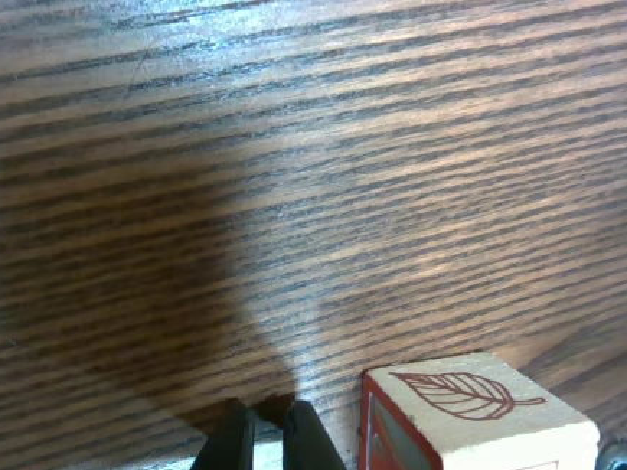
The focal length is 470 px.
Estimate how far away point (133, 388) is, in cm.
8.8
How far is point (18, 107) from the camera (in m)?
0.071
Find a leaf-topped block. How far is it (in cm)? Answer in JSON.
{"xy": [479, 451], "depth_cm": 7.5}
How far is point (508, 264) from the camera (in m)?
0.101
